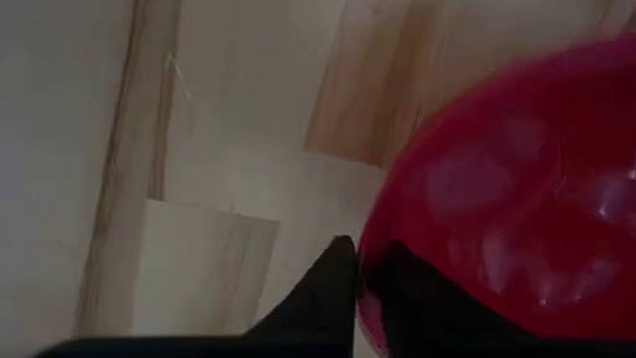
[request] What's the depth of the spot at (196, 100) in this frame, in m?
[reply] Approx. 0.124 metres
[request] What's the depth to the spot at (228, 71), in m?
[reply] Approx. 0.122 metres
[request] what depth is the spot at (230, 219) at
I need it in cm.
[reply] Approx. 14.2 centimetres
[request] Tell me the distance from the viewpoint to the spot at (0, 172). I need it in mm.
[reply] Approx. 127 millimetres
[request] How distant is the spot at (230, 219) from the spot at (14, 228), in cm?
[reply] Approx. 6.9 centimetres
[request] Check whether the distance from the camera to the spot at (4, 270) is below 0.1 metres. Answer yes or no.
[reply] No
